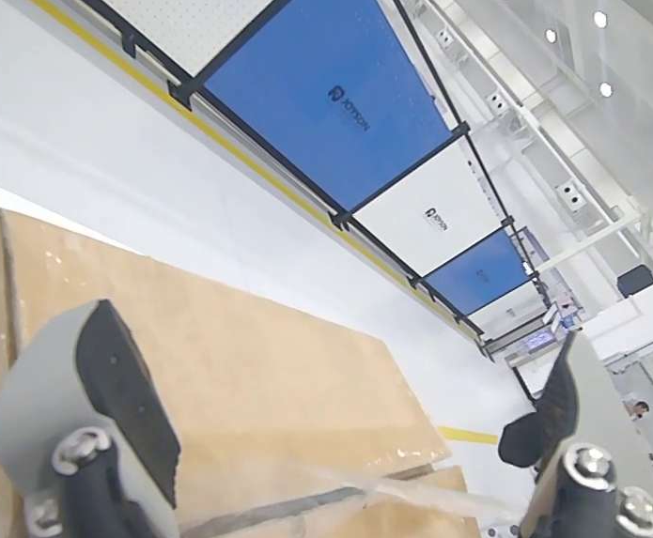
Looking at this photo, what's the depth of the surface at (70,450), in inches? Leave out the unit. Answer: 2.8
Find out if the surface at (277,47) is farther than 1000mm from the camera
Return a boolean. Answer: True
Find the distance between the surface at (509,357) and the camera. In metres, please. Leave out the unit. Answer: 5.816
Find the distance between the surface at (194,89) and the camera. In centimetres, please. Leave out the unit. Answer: 241.4
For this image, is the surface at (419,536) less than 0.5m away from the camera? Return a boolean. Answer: True
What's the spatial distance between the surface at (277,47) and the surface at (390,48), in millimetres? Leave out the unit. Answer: 614
